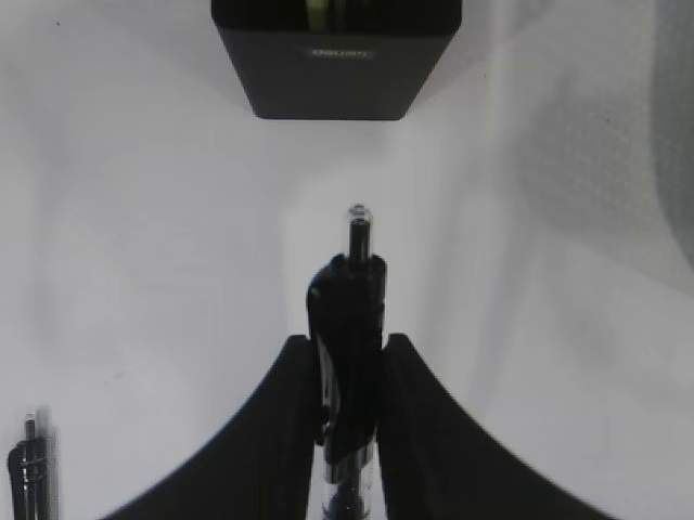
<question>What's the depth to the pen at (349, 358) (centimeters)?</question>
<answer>The pen at (349, 358) sits about 10.5 centimeters away.</answer>
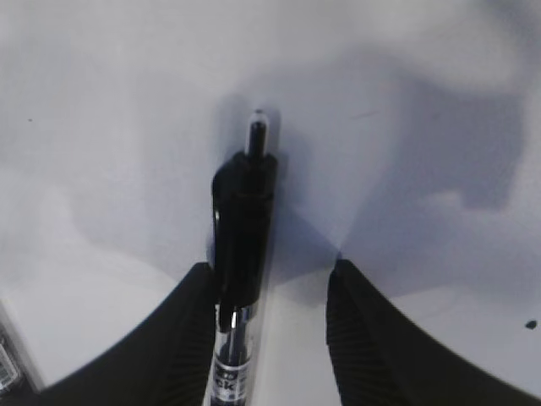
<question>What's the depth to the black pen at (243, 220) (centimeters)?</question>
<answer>The black pen at (243, 220) sits about 10.5 centimeters away.</answer>
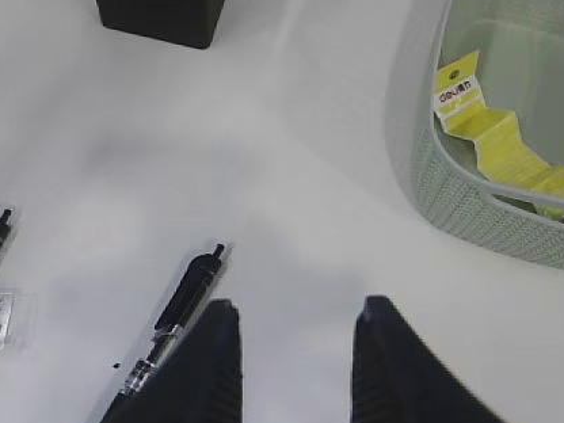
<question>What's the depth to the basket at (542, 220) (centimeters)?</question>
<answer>The basket at (542, 220) sits about 32.5 centimeters away.</answer>
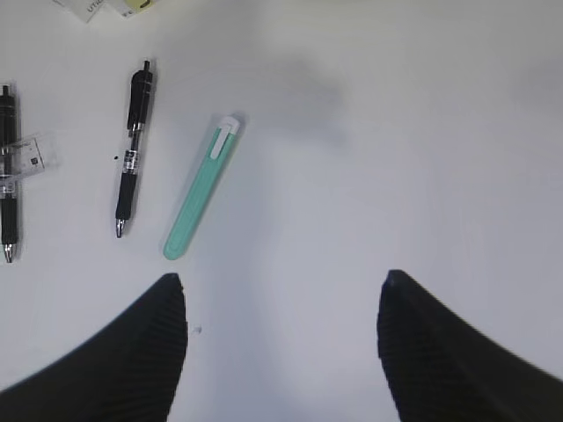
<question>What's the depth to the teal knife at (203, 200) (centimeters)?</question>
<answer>The teal knife at (203, 200) sits about 35.2 centimeters away.</answer>
